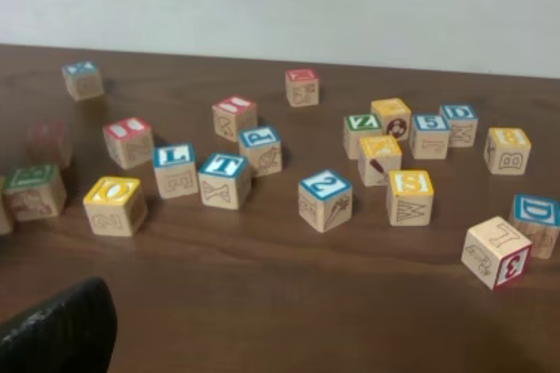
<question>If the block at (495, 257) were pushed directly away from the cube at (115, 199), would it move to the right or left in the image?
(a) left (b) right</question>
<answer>b</answer>
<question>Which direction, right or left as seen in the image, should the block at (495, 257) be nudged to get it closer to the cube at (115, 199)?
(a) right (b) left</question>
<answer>b</answer>
